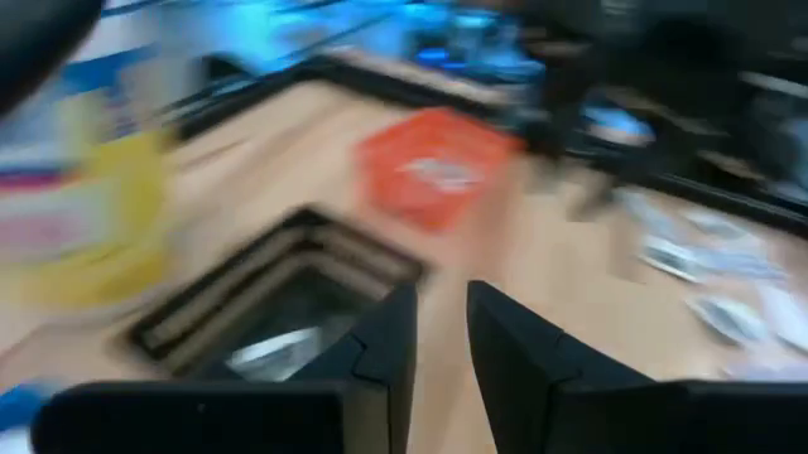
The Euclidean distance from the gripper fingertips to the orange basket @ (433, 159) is 15.9 in.
